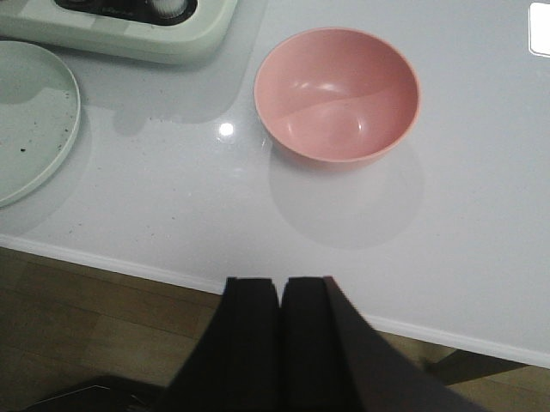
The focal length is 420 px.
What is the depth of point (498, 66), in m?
0.43
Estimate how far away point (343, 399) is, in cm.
7.2
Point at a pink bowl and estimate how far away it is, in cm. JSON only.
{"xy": [337, 92], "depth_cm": 39.9}
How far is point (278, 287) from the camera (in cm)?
34.1
